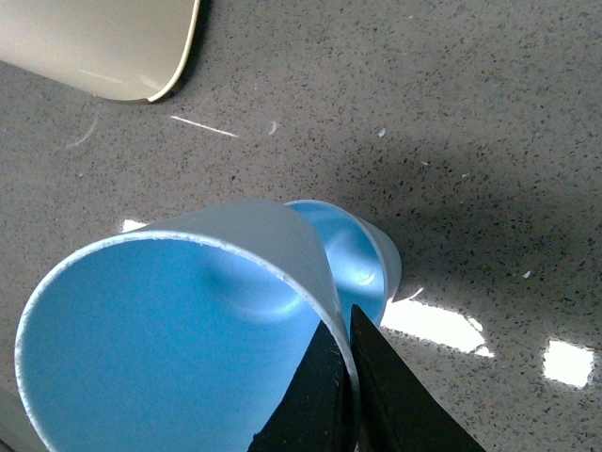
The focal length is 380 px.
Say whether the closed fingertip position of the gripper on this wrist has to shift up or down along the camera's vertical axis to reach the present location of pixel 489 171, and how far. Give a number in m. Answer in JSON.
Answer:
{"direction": "up", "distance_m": 0.056}

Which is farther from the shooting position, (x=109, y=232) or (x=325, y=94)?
(x=109, y=232)

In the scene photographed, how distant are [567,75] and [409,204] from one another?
106 millimetres

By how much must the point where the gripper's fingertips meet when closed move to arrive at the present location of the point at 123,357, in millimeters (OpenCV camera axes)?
(-62, 16, 14)

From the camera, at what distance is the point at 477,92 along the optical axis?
0.217 m

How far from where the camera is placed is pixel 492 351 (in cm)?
21.3

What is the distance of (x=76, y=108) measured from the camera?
0.377m

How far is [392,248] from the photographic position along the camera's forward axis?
0.218 metres

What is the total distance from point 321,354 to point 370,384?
1.2 centimetres

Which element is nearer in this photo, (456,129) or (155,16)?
(456,129)

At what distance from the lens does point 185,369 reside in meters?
0.132

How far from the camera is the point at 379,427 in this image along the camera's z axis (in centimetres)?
6.7

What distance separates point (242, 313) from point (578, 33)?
0.741ft

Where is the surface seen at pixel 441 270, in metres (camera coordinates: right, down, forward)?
(0.084, 0.024, 0.225)

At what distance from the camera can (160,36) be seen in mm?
268

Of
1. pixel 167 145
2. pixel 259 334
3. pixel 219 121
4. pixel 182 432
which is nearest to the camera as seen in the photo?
pixel 182 432

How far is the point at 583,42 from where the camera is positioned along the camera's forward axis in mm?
195

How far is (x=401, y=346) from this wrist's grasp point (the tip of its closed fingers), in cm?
15.5

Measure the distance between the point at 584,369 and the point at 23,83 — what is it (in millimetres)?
566

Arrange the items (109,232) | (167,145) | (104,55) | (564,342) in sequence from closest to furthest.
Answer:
(564,342) → (104,55) → (167,145) → (109,232)

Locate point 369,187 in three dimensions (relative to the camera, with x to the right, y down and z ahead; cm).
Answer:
(4.4, -2.8, 24.5)

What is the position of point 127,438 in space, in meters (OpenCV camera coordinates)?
(-0.047, 0.056, 0.100)

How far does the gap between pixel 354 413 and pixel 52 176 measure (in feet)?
1.407

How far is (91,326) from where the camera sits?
4.02 inches

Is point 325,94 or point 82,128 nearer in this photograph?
point 325,94

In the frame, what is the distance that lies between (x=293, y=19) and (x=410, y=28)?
8.8 cm

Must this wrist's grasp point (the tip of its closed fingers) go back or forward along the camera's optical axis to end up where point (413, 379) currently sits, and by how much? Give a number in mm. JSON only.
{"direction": "back", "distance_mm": 28}
